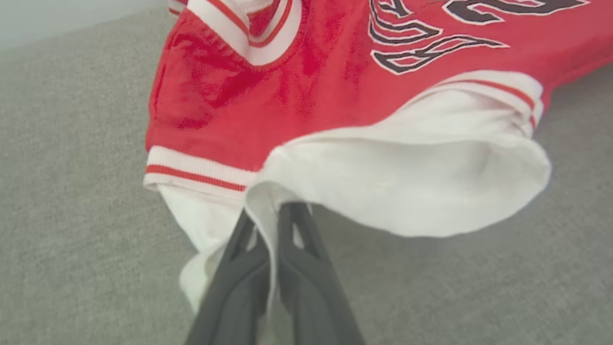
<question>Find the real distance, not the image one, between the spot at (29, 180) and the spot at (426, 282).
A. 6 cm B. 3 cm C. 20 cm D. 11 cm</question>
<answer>C. 20 cm</answer>
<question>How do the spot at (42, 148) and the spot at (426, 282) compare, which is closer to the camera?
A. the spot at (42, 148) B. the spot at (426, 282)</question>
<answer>B. the spot at (426, 282)</answer>
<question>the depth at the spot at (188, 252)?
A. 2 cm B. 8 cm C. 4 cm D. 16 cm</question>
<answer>D. 16 cm</answer>
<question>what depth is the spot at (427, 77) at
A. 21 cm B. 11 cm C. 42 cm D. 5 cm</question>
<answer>A. 21 cm</answer>
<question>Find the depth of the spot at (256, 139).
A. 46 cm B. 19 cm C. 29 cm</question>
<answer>B. 19 cm</answer>
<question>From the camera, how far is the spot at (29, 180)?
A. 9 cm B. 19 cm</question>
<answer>B. 19 cm</answer>
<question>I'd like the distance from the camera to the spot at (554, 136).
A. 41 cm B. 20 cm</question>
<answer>B. 20 cm</answer>
